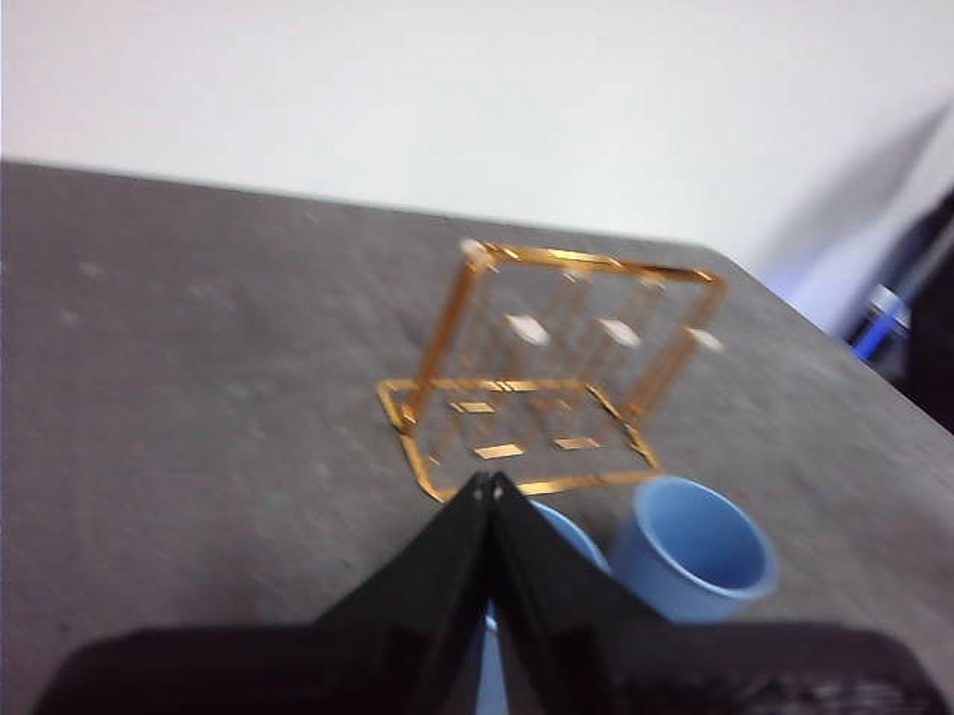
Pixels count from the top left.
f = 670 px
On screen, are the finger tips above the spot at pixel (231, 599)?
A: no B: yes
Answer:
B
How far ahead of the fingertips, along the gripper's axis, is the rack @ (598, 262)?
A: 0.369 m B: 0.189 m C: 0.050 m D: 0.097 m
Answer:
A
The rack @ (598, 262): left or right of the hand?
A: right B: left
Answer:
A
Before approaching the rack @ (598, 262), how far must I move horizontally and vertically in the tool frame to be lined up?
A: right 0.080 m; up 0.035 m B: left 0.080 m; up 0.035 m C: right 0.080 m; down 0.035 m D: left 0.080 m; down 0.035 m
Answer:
C
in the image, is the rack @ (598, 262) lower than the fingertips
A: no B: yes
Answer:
A
